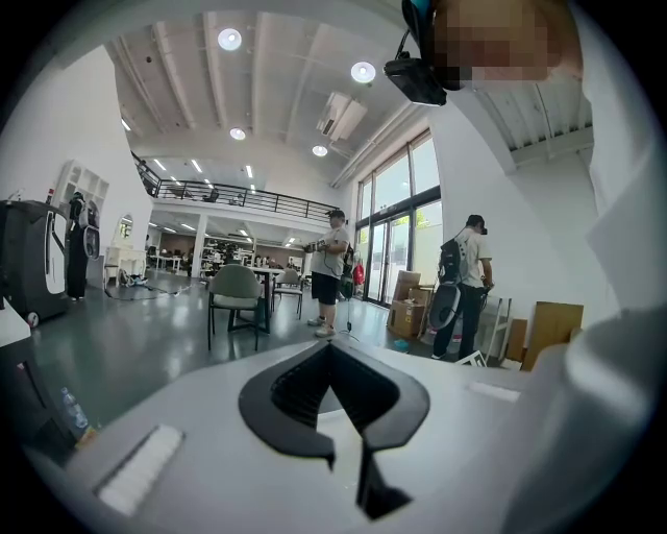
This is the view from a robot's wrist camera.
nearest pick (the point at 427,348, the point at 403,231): The point at 427,348.
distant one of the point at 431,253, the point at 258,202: The point at 258,202.
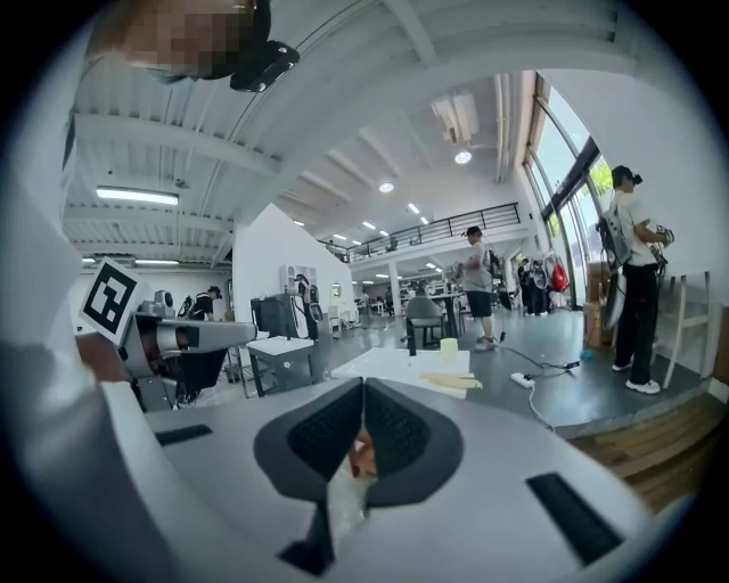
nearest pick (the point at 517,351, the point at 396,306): The point at 517,351.
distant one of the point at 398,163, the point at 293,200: The point at 293,200.
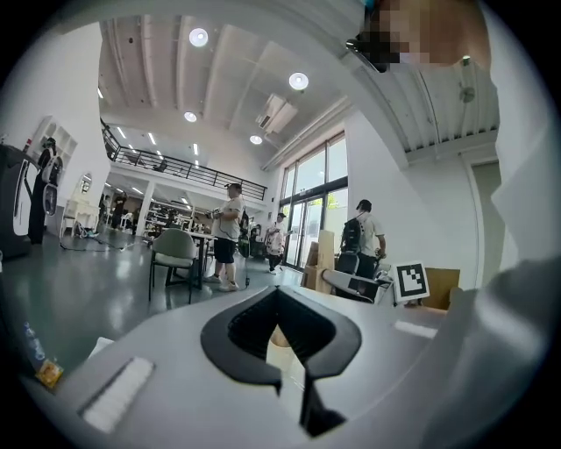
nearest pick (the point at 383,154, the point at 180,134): The point at 383,154.
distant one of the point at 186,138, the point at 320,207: The point at 186,138.
